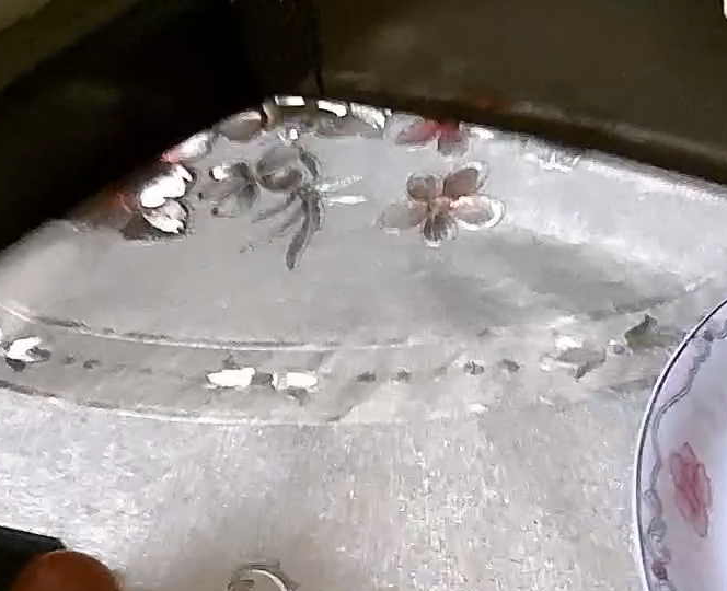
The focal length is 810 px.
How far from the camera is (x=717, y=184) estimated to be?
0.266 m

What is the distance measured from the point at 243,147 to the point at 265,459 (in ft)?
0.568

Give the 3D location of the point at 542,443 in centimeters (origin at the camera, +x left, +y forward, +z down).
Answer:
(-4.7, 20.6, 3.8)

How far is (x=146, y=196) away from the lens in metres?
0.332

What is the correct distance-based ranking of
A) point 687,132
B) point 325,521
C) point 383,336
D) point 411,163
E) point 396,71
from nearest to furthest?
point 325,521 → point 383,336 → point 687,132 → point 411,163 → point 396,71

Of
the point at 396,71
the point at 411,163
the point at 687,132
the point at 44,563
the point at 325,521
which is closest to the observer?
the point at 44,563

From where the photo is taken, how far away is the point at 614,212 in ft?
0.881

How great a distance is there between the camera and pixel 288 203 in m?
0.310

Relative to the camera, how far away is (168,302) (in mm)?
275

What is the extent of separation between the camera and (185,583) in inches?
7.46

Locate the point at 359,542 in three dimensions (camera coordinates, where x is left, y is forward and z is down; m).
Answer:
(0.001, 0.192, 0.060)

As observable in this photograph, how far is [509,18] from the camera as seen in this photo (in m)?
0.289

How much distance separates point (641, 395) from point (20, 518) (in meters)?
0.179

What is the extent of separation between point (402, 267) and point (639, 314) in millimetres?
79

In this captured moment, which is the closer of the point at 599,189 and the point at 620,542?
the point at 620,542

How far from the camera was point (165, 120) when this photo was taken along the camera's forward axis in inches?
14.64

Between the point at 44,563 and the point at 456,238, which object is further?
the point at 456,238

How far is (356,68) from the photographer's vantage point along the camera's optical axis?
13.73 inches

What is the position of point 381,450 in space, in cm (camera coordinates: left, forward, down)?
(-0.5, 21.2, 4.1)

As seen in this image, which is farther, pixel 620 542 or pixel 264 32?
pixel 264 32

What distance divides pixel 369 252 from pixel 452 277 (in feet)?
0.107

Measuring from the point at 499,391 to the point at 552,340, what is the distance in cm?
2.5

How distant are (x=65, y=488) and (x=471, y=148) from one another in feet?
0.626
